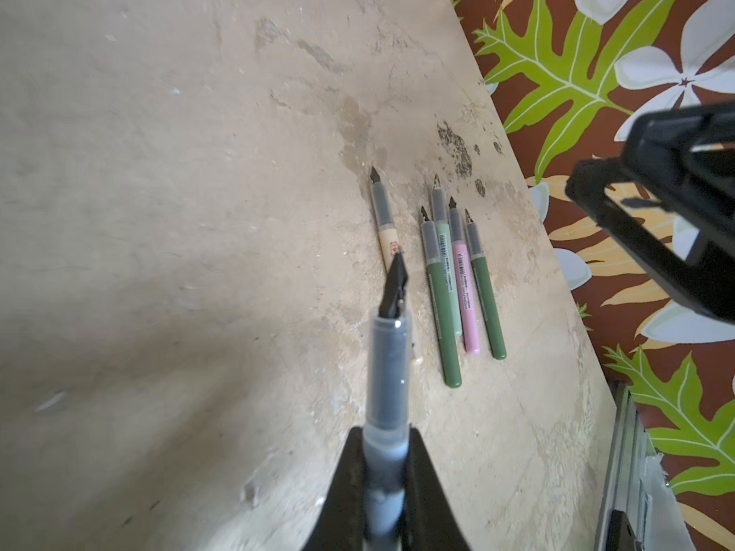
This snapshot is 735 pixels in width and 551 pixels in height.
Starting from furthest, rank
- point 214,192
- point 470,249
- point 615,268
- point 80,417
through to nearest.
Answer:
point 615,268 > point 470,249 > point 214,192 > point 80,417

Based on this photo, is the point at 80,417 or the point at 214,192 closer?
the point at 80,417

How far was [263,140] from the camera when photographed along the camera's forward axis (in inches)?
6.55

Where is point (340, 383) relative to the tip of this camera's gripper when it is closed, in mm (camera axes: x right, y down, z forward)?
(-17, 1, 63)

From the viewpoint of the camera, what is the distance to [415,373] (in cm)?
19.2

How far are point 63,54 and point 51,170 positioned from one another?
0.152 feet

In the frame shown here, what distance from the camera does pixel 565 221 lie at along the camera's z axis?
0.456m

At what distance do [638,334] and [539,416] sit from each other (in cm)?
28.7

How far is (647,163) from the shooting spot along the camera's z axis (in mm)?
81

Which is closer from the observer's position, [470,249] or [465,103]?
[470,249]

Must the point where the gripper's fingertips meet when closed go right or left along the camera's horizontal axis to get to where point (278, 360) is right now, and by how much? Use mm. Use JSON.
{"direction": "left", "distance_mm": 44}

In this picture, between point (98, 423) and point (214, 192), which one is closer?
point (98, 423)

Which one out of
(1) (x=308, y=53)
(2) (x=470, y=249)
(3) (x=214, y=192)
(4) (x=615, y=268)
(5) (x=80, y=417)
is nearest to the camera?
(5) (x=80, y=417)

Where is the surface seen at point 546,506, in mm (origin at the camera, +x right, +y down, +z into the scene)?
(146, 175, 245)

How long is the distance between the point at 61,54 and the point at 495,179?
0.343m

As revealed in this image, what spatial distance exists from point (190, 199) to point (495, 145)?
1.158 feet

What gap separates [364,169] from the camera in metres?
0.210

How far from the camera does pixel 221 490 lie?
11.7 cm

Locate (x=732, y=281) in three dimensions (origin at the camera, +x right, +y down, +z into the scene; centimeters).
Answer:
(15.0, 0.2, 11.9)

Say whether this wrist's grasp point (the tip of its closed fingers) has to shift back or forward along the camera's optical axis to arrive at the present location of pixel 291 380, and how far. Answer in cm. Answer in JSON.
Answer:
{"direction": "forward", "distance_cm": 4.8}

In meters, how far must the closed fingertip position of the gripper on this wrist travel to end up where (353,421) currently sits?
0.066

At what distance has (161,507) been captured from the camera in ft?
0.349

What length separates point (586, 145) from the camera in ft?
1.343

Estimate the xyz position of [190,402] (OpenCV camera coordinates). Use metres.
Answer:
(-0.065, 0.044, 0.118)

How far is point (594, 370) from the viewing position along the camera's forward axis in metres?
0.386

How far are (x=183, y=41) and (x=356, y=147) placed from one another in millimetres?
103

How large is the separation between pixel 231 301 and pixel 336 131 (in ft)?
0.413
